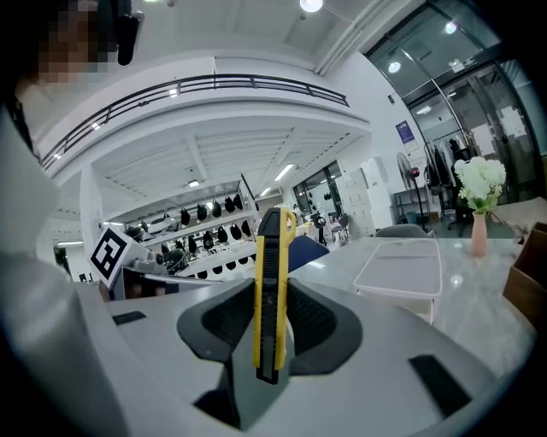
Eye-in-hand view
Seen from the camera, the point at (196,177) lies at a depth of 297 cm.
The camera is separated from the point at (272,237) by 11 cm.
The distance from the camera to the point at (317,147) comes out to 350 cm.
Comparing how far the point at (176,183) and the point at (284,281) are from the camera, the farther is the point at (176,183).
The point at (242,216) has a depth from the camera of 141 cm.
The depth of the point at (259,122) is 161 cm.
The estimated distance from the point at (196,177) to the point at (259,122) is 227 cm.
